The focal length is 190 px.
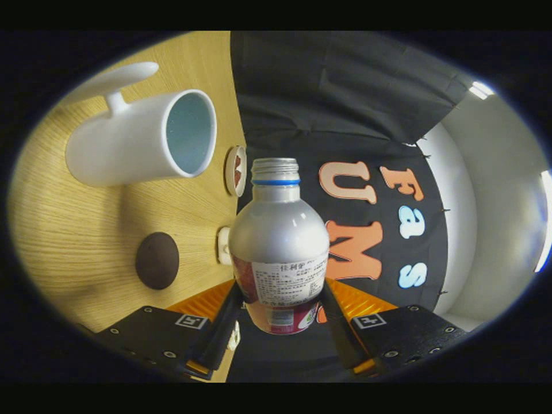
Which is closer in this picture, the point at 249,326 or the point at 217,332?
the point at 217,332

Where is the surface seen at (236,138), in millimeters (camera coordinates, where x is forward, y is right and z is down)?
(665, -152, -299)

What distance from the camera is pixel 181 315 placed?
7.3cm

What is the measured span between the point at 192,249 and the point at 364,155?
104.2cm

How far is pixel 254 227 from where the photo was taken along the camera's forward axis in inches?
3.94

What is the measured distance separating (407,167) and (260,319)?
1.280 meters

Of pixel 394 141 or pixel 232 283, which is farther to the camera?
pixel 394 141

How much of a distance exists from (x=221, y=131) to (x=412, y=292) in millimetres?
1245

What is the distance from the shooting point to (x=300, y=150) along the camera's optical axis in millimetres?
987

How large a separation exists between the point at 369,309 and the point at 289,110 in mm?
991

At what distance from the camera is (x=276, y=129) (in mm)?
974

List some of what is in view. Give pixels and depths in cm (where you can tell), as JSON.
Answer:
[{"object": "coaster", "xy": [157, 261], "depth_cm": 21.3}, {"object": "bottle", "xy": [278, 241], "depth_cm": 9.5}, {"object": "cup", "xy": [142, 141]}]

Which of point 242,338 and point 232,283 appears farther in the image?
point 242,338

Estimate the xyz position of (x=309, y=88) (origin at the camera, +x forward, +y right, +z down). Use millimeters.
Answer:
(696, 153, -627)

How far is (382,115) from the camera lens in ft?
2.639

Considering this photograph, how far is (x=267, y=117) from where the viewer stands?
883mm

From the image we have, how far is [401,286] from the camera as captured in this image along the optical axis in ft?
2.510

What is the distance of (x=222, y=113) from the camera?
1.468ft
